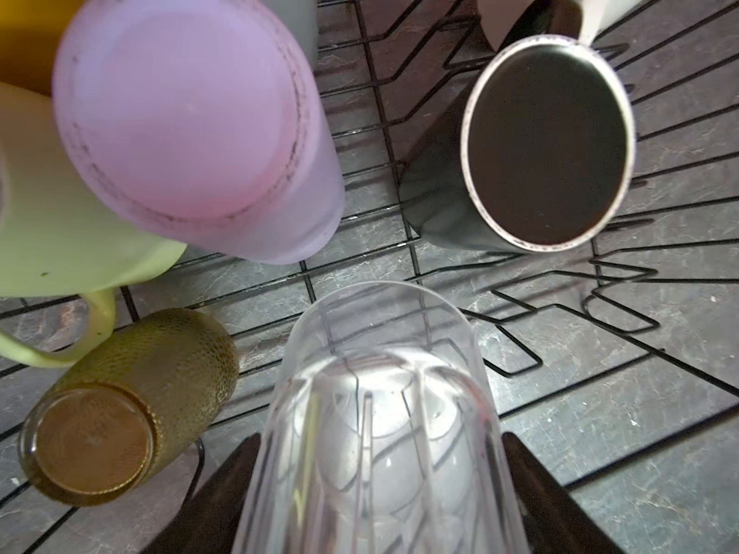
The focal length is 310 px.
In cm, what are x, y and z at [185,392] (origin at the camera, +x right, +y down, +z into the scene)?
(-8.7, 5.2, 15.2)

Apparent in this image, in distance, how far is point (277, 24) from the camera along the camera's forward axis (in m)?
0.078

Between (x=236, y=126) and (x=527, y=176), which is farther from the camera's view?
(x=527, y=176)

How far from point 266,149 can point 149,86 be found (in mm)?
28

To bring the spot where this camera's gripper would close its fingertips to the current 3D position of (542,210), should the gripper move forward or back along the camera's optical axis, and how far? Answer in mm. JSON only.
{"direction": "forward", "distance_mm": 32}

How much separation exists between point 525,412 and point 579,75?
0.828 feet

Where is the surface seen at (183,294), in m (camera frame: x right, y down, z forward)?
(-0.130, 0.012, 0.223)

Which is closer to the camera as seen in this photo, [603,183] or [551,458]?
[603,183]

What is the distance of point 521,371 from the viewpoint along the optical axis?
0.272 meters

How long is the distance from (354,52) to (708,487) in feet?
1.726

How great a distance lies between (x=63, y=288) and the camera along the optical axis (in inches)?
5.18

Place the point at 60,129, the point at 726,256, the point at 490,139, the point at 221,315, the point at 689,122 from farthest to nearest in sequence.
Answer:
1. the point at 726,256
2. the point at 689,122
3. the point at 221,315
4. the point at 490,139
5. the point at 60,129

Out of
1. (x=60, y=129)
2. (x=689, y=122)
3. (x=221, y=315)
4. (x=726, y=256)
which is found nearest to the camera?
(x=60, y=129)

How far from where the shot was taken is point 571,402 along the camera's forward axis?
285 millimetres

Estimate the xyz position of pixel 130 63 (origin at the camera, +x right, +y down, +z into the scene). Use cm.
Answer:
(-5.4, -4.5, 7.2)

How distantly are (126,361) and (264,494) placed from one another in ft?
0.369

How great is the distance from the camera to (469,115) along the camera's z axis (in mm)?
117

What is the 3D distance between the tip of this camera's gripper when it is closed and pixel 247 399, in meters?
0.174

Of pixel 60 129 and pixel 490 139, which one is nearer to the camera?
pixel 60 129

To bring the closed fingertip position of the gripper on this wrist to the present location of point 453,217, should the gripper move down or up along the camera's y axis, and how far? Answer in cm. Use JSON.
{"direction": "up", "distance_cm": 7.7}

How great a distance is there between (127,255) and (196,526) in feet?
0.409

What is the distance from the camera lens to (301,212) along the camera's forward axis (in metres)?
0.100

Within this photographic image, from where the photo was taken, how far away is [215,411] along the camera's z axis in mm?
178

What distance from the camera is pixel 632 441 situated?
0.986ft

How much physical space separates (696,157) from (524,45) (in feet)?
0.963

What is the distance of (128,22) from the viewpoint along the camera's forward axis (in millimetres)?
71

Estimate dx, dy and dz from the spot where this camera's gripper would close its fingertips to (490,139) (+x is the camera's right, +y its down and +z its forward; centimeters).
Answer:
(4.5, -10.1, 2.6)
